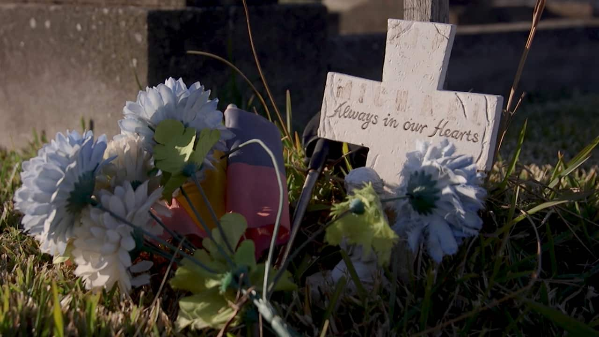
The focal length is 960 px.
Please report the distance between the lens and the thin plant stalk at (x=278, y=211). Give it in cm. about 102.8 cm
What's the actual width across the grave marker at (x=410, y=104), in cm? about 19.0 cm
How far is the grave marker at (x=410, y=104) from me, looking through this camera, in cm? about 114.6 cm
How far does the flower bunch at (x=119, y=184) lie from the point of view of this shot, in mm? about 1061 mm
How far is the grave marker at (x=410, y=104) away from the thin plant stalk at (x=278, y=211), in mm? about 229 mm
